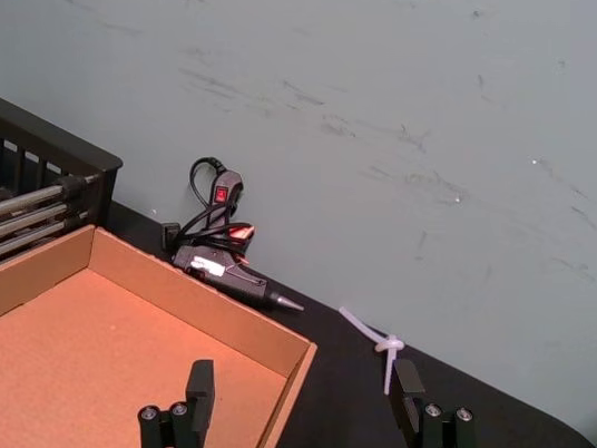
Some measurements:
**Question:** Quick one: depth of pixel (118, 282)?
a. 62.8 cm
b. 19.8 cm
c. 35.2 cm
d. 111.9 cm
**Answer:** c. 35.2 cm

**Question:** I'd like the distance from the camera to pixel (72, 389).
a. 13.8 cm
b. 25.8 cm
**Answer:** b. 25.8 cm

**Question:** Find the depth of pixel (331, 427).
a. 30.6 cm
b. 56.4 cm
c. 191.2 cm
d. 103.8 cm
**Answer:** a. 30.6 cm

**Question:** which one closer to camera, pixel (355, 437) or pixel (539, 353)?
a. pixel (355, 437)
b. pixel (539, 353)
**Answer:** a. pixel (355, 437)

**Question:** What's the depth of pixel (530, 402) in this frame?
a. 86.4 cm
b. 41.1 cm
c. 59.5 cm
**Answer:** b. 41.1 cm

